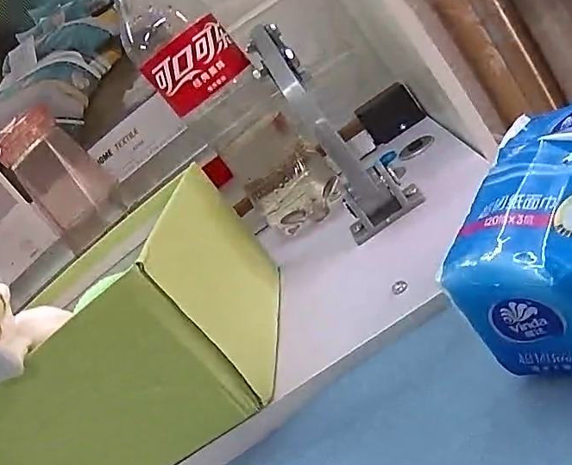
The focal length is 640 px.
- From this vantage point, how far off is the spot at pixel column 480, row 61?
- 50.7 cm
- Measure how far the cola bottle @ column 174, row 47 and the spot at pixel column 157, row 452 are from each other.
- 24.0 cm
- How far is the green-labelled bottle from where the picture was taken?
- not in frame
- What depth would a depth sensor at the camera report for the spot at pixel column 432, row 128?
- 45.4 cm
